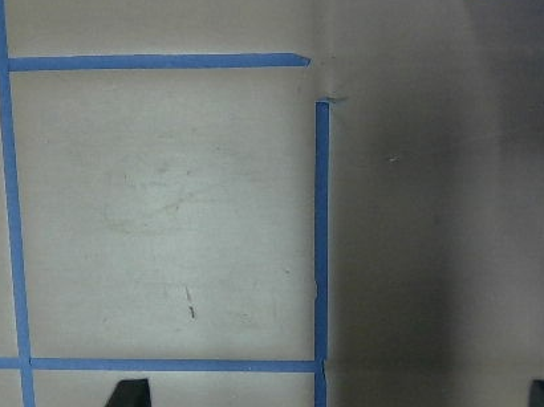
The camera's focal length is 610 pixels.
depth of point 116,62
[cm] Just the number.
46.0

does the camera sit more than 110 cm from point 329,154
no

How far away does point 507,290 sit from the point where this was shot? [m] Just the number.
0.472

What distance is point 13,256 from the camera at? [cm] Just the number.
49.2

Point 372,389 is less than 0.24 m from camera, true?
no

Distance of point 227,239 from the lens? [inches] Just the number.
18.8

